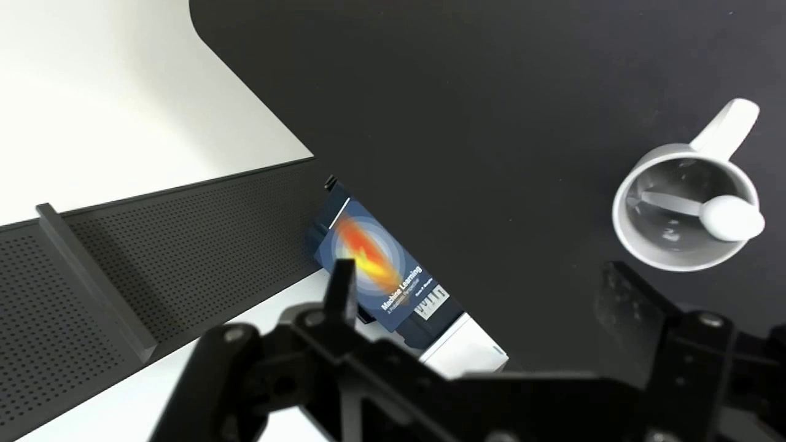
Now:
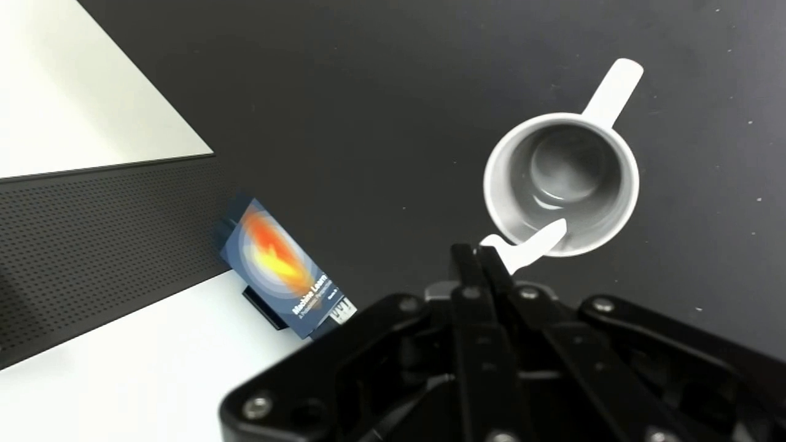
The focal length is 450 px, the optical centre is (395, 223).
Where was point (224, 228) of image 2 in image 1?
[316, 233]
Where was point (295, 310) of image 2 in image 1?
[383, 306]
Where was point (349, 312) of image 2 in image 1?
[432, 306]
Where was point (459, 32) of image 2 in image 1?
[565, 66]
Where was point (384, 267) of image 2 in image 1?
[490, 273]
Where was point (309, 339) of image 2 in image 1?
[396, 332]
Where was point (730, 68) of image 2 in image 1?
out of view
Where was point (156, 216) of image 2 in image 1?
[254, 223]
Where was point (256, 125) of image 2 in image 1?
[371, 150]
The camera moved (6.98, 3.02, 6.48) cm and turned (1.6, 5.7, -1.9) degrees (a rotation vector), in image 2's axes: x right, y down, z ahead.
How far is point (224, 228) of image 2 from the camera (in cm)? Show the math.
Match in image 1: (316, 233)
Lens distortion: small
Without the rotation = (316, 233) rotated by (-1.6, -5.7, 1.9) degrees = (268, 243)
Shift in x = 268 - 224 = 44 px
Pixels from centre = 268 - 395 = -127 px
Depth = (focal length * move right - pixels from centre * move ahead) / shift = (450 * 6.98 - (-127) * 6.48) / 44 = (3141 - (-822.96)) / 44 = 3963.96 / 44 = 90.1 cm
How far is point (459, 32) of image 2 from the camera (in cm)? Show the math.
Match in image 1: (565, 66)
Lens distortion: small
Without the rotation = (565, 66) rotated by (-1.6, -5.7, 1.9) degrees = (519, 89)
Shift in x = 519 - 459 = 60 px
Pixels from centre = 519 - 395 = 124 px
Depth = (focal length * move right - pixels from centre * move ahead) / shift = (450 * 6.98 - 124 * 6.48) / 60 = (3141 - 803.52) / 60 = 2337.48 / 60 = 39.0 cm
